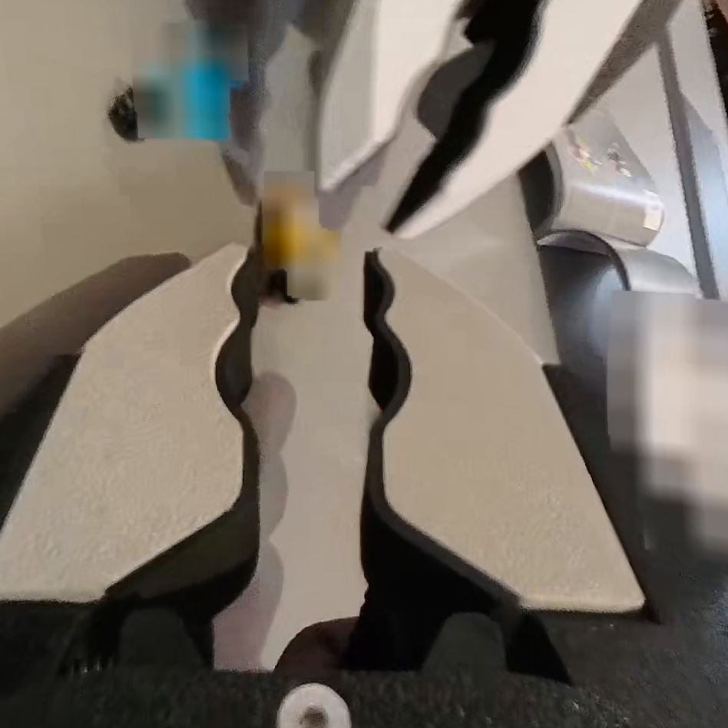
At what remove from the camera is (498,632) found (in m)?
0.065

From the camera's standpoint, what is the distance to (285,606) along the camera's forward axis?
0.165 meters

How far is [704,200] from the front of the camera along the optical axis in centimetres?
56.1

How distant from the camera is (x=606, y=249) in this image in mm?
286

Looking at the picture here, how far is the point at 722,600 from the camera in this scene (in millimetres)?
71

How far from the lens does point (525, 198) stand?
30.9cm

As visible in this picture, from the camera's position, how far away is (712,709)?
6.2 centimetres

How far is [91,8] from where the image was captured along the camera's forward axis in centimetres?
14.8

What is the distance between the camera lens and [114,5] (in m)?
0.153

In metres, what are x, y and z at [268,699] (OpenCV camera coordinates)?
(-0.008, 0.027, 0.055)
